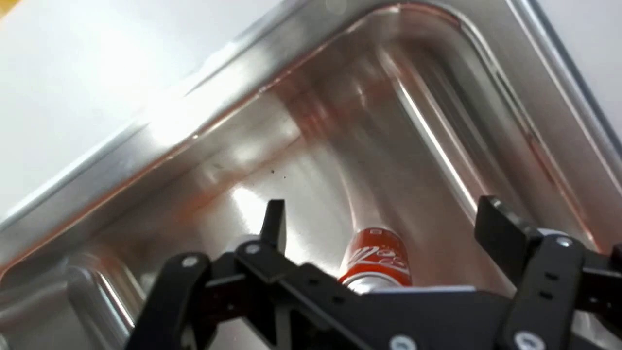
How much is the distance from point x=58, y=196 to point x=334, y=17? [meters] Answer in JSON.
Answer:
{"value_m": 0.219}
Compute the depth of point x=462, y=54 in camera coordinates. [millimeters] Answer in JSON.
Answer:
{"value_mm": 199}
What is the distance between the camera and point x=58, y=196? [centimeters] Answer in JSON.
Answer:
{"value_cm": 24.6}
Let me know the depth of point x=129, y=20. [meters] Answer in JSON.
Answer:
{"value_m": 0.230}
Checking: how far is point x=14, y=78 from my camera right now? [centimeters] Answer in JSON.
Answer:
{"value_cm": 25.2}
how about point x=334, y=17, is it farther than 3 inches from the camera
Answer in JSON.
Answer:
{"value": true}
